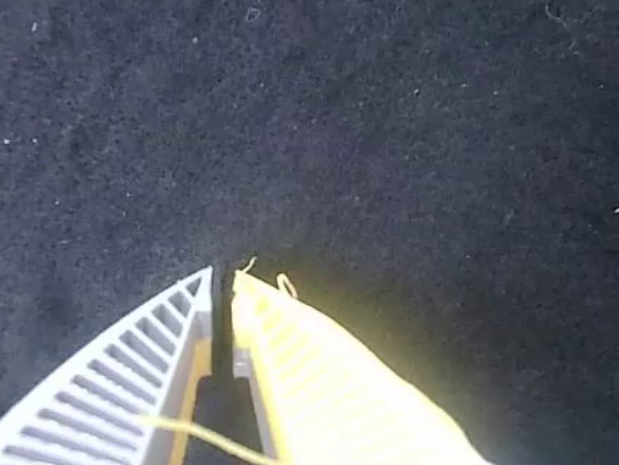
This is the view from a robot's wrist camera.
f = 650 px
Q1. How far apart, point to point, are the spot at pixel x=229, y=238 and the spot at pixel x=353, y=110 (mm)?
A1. 38

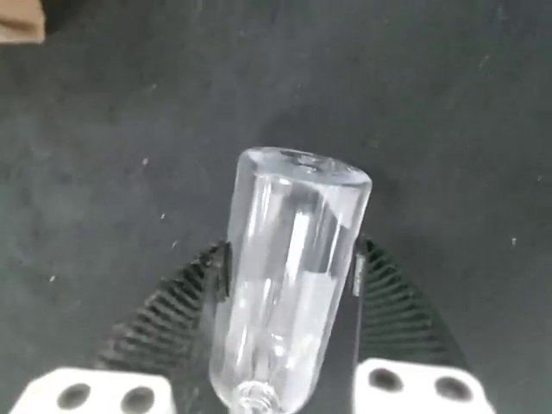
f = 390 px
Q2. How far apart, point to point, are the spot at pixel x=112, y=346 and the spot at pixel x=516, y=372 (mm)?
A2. 180

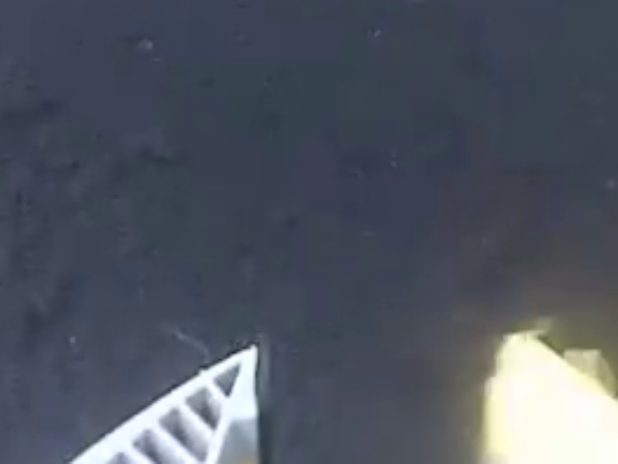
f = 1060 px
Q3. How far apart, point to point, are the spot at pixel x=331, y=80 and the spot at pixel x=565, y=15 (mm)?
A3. 64

